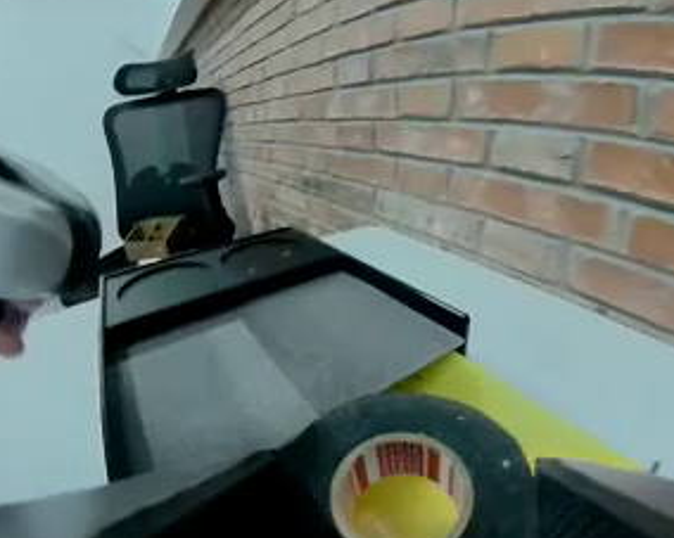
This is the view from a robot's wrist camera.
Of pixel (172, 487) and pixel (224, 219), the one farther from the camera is pixel (224, 219).
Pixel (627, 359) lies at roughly 249 mm from the camera.
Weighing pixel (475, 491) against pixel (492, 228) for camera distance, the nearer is pixel (475, 491).
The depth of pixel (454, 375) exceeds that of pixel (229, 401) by 29 mm.
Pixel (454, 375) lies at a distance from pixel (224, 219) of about 1130 mm.
